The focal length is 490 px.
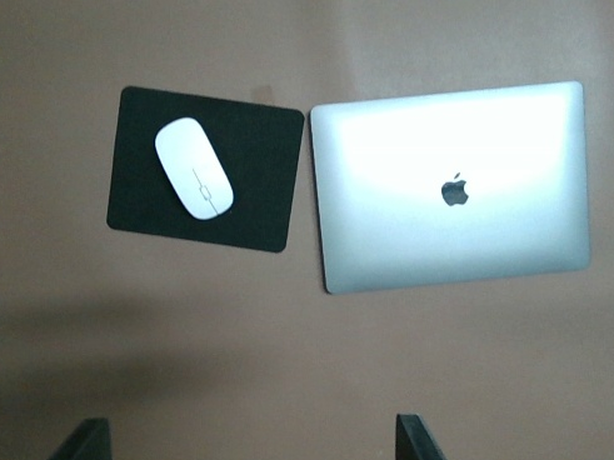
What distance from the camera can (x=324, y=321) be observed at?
0.560 metres

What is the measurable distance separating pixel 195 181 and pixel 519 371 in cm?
43.4

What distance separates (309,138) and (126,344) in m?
0.317

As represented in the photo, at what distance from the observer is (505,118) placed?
0.548 metres

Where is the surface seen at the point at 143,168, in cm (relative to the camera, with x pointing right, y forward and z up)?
(-18.4, 53.7, 6.9)

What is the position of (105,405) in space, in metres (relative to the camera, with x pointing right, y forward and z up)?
(-0.239, 0.556, -0.208)

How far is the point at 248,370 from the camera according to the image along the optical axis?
0.560 metres

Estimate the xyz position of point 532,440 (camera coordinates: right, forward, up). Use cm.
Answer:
(26.9, 58.1, -25.3)

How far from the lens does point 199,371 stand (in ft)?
1.830

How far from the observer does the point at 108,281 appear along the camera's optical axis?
1.791 ft

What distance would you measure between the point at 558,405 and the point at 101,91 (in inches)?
25.24

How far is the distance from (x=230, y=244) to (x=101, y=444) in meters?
0.413

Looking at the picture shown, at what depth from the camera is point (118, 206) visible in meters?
0.540

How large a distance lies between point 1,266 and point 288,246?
33.1cm

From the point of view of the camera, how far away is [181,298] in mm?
551

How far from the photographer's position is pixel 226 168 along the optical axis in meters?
0.542

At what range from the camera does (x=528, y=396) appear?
57.7 cm

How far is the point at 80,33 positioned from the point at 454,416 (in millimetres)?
612
